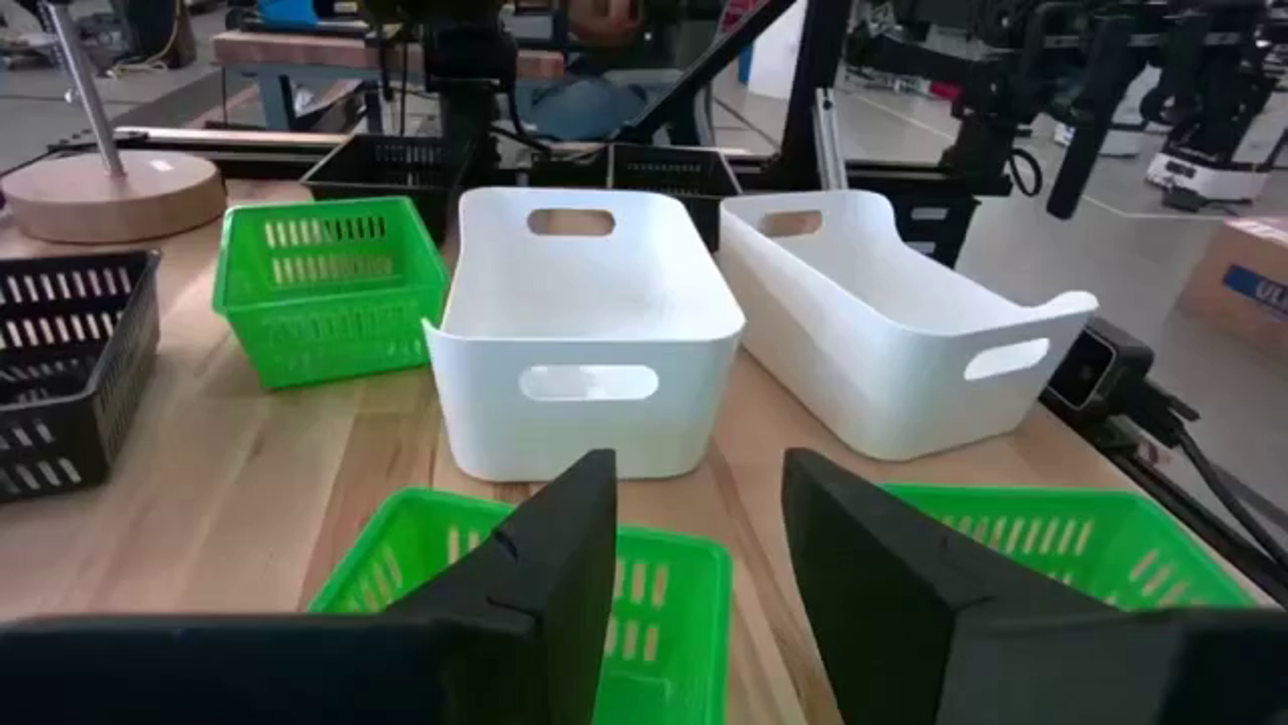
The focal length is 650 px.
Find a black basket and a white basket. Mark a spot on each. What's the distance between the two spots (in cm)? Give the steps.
Black basket: at (77, 301), depth ≈ 35.1 cm
White basket: at (914, 359), depth ≈ 30.3 cm
Difference across the image ≈ 43.6 cm
Depth difference = 35.1 − 30.3 = 4.8 cm
Total distance = √(difference across the image² + depth difference²) = √(43.6² + 4.8²) = 43.9 cm
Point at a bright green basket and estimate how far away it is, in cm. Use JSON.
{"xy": [1097, 536], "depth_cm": 24.9}
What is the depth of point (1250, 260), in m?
2.360
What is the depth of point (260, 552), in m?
0.258
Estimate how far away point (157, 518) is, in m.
0.268
